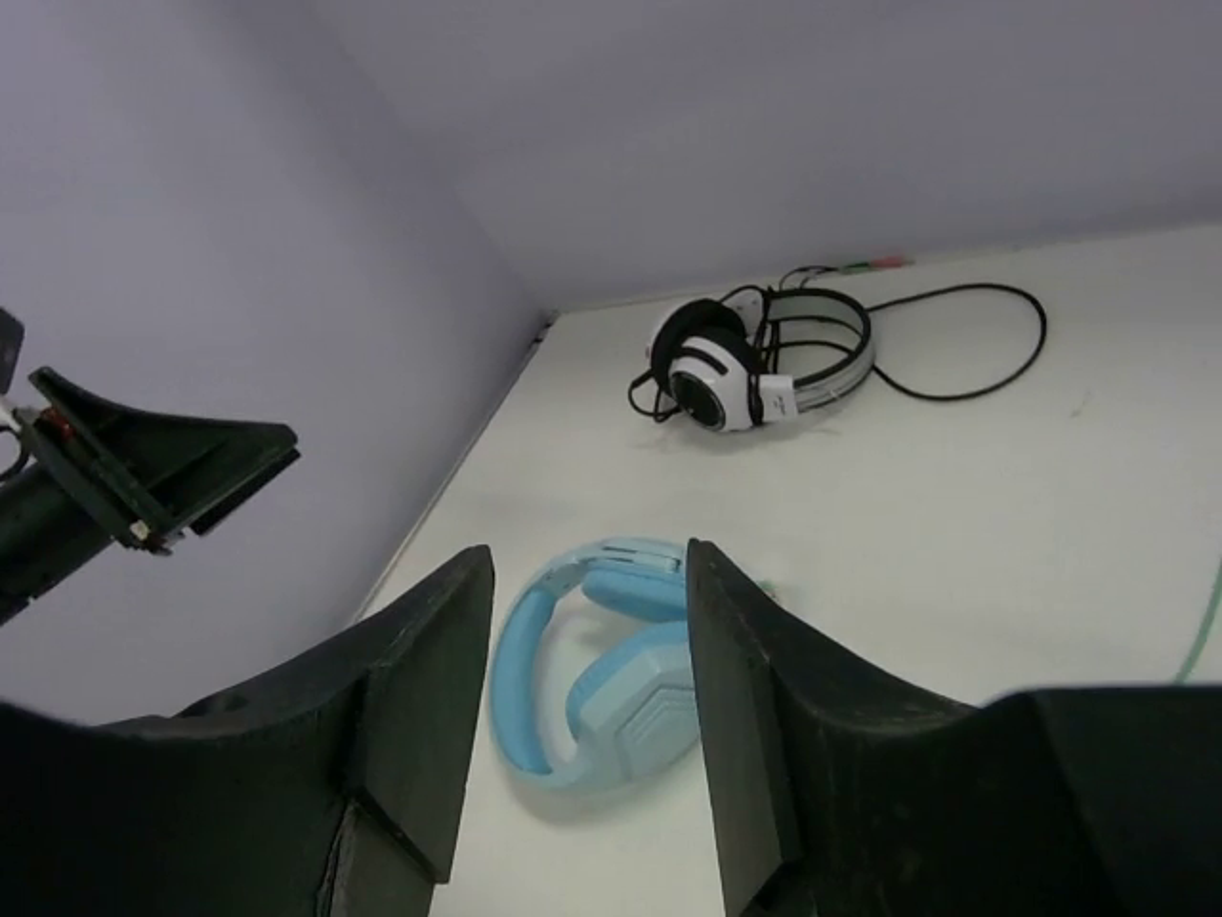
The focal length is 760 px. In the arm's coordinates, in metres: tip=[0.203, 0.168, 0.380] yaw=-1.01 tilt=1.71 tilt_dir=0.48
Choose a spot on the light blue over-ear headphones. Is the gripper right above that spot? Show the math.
Light blue over-ear headphones: pixel (631, 707)
Going straight down, the gripper lands: below the image
Error right in the image ≈ -0.142 m
Error up in the image ≈ 0.150 m
Image right, in the arm's axes = (cos(yaw), sin(yaw)) = (cos(-1.01), sin(-1.01)) = (0.532, -0.847)
Image up, in the arm's axes = (-sin(yaw), cos(yaw)) = (0.847, 0.532)
Move = error right × image right + error up × image up = -0.142 × (0.532, -0.847) + 0.150 × (0.847, 0.532) = (0.052, 0.200) m
Target = tip + move = (0.203, 0.168) + (0.052, 0.200) = (0.255, 0.368) m
Length of the move = √(0.052² + 0.200²) = 0.207 m
Lined up (within 0.02 m)? 0.207 ≥ 0.02, so no
